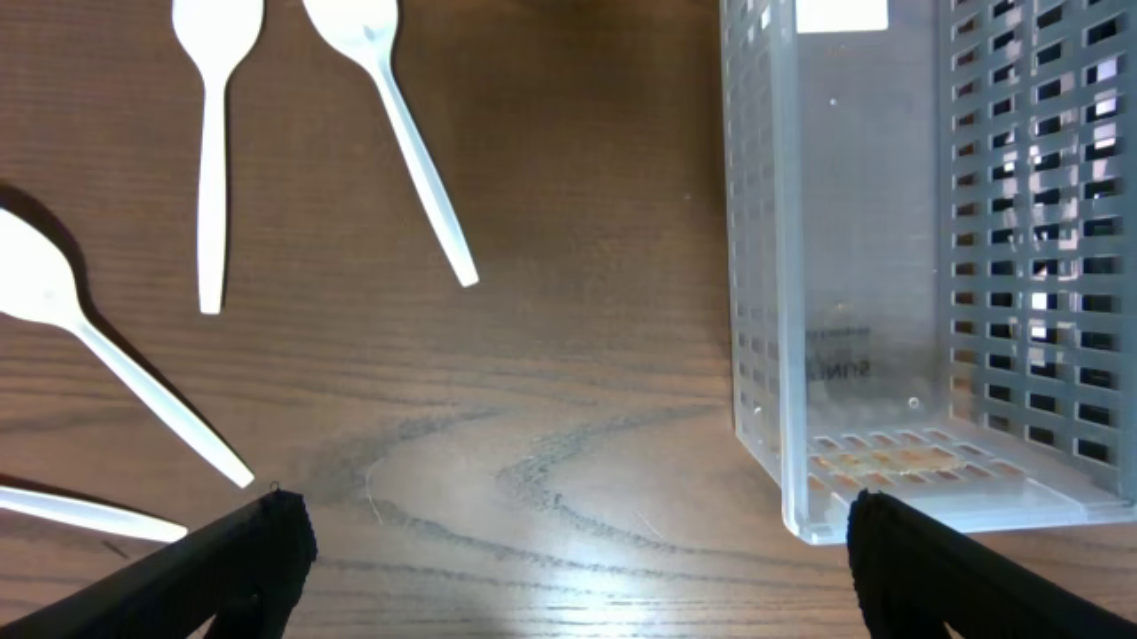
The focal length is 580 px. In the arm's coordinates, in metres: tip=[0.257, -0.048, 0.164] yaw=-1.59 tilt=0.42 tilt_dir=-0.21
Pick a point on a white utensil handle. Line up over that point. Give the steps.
White utensil handle: at (164, 402)
Where the gripper would land: (540, 375)
Gap right in the picture: about -0.173 m
Gap up in the picture: about -0.012 m
Picture right, in the arm's axes = (cos(yaw), sin(yaw)) = (cos(-1.59), sin(-1.59)) = (-0.019, -1.000)
Picture up, in the arm's axes = (-sin(yaw), cos(yaw)) = (1.000, -0.019)
Move = gap right * picture right + gap up * picture up = -0.173 * (-0.019, -1.000) + (-0.012) * (1.000, -0.019) = (-0.009, 0.173) m
Target = tip + move = (0.257, -0.048) + (-0.009, 0.173) = (0.248, 0.125) m
Length of the move = sqrt((-0.009)^2 + 0.173^2) = 0.173 m
Lined up before moving (within 0.02 m)? 0.173 >= 0.02, so no
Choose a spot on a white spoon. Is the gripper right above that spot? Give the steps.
White spoon: at (38, 281)
Where the gripper would land: (540, 375)
Gap right in the picture: about -0.221 m
Gap up in the picture: about 0.043 m
Picture right, in the arm's axes = (cos(yaw), sin(yaw)) = (cos(-1.59), sin(-1.59)) = (-0.019, -1.000)
Picture up, in the arm's axes = (-sin(yaw), cos(yaw)) = (1.000, -0.019)
Move = gap right * picture right + gap up * picture up = -0.221 * (-0.019, -1.000) + 0.043 * (1.000, -0.019) = (0.047, 0.220) m
Target = tip + move = (0.257, -0.048) + (0.047, 0.220) = (0.304, 0.172) m
Length of the move = sqrt(0.047^2 + 0.220^2) = 0.225 m
Lined up (within 0.02 m)? 0.225 >= 0.02, so no
